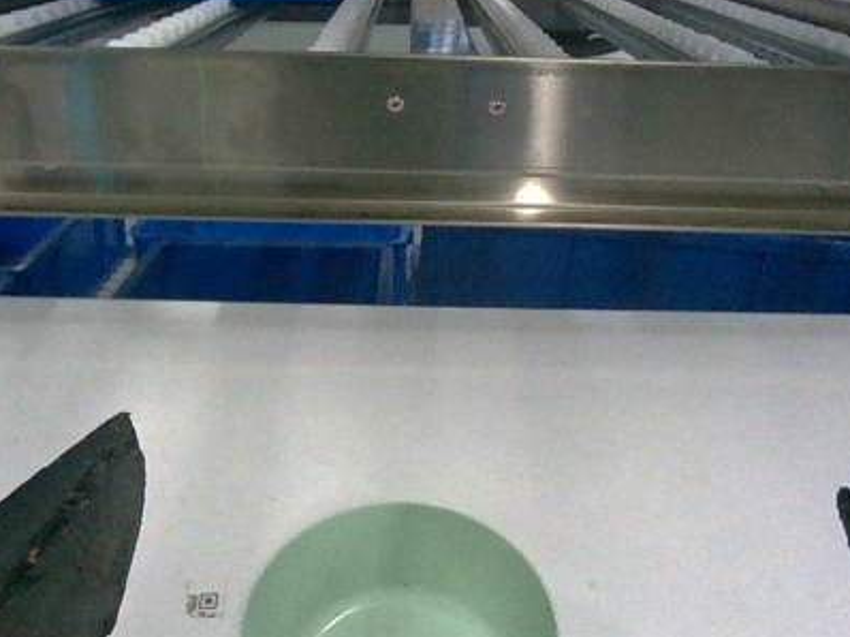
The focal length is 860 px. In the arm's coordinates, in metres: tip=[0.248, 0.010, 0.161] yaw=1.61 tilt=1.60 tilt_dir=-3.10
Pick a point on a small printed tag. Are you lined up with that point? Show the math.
Small printed tag: pixel (206, 601)
Spot straight below the gripper: below the picture
Error right in the picture ≈ -0.101 m
Error up in the picture ≈ 0.179 m
Picture right, in the arm's axes = (cos(yaw), sin(yaw)) = (cos(1.61), sin(1.61)) = (-0.039, 0.999)
Picture up, in the arm's axes = (-sin(yaw), cos(yaw)) = (-0.999, -0.039)
Move = error right × picture right + error up × picture up = -0.101 × (-0.039, 0.999) + 0.179 × (-0.999, -0.039) = (-0.175, -0.108) m
New position = tip + move = (0.248, 0.010) + (-0.175, -0.108) = (0.073, -0.098) m
Length of the move = √((-0.175)² + (-0.108)²) = 0.206 m
Lined up (within 0.02 m)? 0.206 ≥ 0.02, so no
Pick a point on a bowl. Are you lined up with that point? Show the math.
Bowl: pixel (398, 633)
Spot straight below the gripper: below the picture
Error right in the picture ≈ -0.017 m
Error up in the picture ≈ 0.166 m
Picture right, in the arm's axes = (cos(yaw), sin(yaw)) = (cos(1.61), sin(1.61)) = (-0.039, 0.999)
Picture up, in the arm's axes = (-sin(yaw), cos(yaw)) = (-0.999, -0.039)
Move = error right × picture right + error up × picture up = -0.017 × (-0.039, 0.999) + 0.166 × (-0.999, -0.039) = (-0.165, -0.023) m
New position = tip + move = (0.248, 0.010) + (-0.165, -0.023) = (0.083, -0.013) m
Length of the move = √((-0.165)² + (-0.023)²) = 0.167 m
Lined up (within 0.02 m)? 0.167 ≥ 0.02, so no
